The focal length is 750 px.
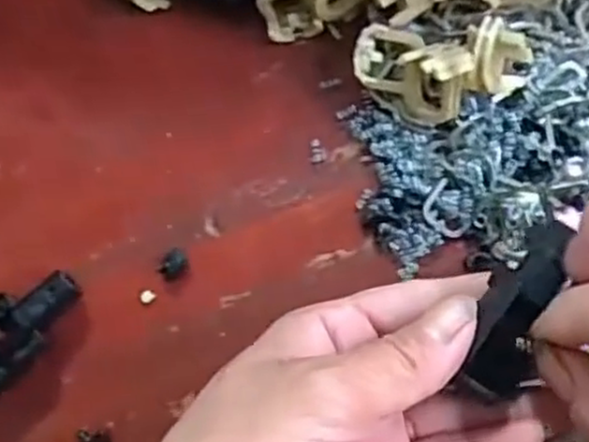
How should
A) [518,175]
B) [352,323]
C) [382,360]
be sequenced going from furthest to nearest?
1. [518,175]
2. [352,323]
3. [382,360]

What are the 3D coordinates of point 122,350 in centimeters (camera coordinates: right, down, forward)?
(-6.4, 4.9, 28.3)

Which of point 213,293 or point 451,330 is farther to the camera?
point 213,293

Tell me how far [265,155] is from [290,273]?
0.045 meters

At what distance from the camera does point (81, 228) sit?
294 mm

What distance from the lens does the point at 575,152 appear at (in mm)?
251

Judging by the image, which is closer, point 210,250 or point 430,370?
point 430,370

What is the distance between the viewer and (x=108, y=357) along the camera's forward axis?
284mm

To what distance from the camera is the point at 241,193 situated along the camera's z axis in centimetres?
28.4

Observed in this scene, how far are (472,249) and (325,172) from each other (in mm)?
61

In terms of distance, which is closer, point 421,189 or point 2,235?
point 421,189

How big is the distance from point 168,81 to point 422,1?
0.332ft

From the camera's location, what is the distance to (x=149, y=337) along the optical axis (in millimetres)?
281

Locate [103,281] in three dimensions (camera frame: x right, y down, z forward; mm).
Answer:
(-71, 23, 288)

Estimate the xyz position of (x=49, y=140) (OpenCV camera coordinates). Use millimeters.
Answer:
(-95, -31, 304)

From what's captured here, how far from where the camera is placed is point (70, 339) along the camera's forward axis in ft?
0.938

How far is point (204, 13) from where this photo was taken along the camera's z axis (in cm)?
29.8

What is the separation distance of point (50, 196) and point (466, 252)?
6.34 inches

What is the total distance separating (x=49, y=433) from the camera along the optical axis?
28.2cm

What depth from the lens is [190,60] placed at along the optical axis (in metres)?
0.295

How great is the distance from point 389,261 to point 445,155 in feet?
0.139

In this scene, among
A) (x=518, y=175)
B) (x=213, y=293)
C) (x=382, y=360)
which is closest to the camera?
(x=382, y=360)

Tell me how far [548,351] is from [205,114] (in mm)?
158
